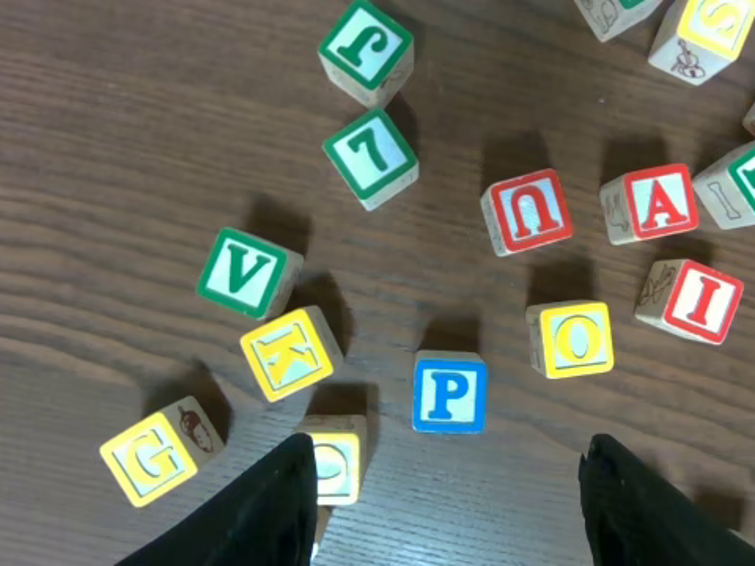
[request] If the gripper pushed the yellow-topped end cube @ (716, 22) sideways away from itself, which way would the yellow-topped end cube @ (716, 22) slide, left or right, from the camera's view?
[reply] right
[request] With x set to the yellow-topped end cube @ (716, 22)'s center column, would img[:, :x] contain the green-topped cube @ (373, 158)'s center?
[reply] yes
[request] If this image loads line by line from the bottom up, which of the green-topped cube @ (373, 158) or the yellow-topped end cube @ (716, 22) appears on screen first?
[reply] the green-topped cube
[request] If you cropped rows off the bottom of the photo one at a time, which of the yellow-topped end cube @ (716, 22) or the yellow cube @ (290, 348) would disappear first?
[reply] the yellow cube
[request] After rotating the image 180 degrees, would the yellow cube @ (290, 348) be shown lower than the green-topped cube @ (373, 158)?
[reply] no
